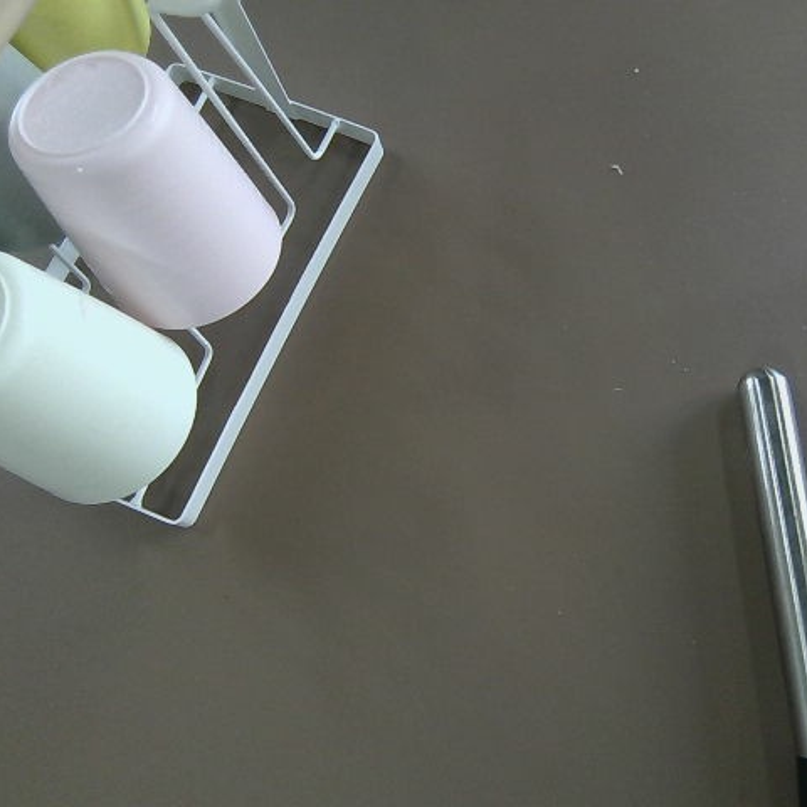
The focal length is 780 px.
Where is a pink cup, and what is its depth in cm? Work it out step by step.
Position in the image: (170, 222)
Edges: (74, 241), (214, 136)
Size in pixels = sqrt((214 - 74)^2 + (241 - 136)^2) = 175 px
Physical size: about 6.2 cm
Depth = focal length * physical size / size in pixels = 780 * 6.2 / 175 = 27.6 cm
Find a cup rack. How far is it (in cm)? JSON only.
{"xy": [229, 26], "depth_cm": 34.5}
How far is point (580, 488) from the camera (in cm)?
37.9
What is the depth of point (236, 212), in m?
0.296
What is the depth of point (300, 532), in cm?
37.9
